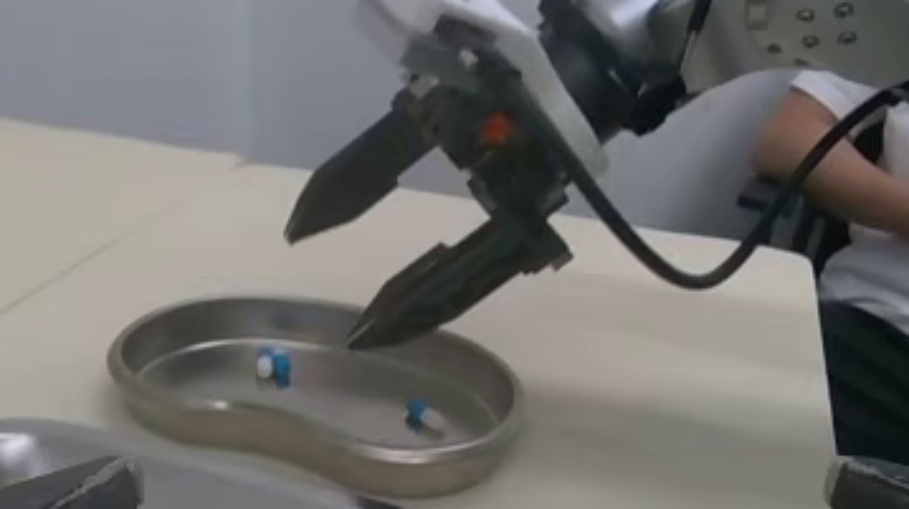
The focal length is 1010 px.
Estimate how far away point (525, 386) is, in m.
0.45
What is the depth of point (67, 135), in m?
0.74
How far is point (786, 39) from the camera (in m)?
0.33
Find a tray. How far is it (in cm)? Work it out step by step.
Location: (186, 363)
Edge pixels: (119, 337), (513, 441)
Apparent span = sqrt((513 - 119)^2 + (441 - 337)^2) = 407 px
Real span ≈ 16.9 cm
Depth = focal length * real span / apparent span = 1010 * 16.9 / 407 = 41.9 cm
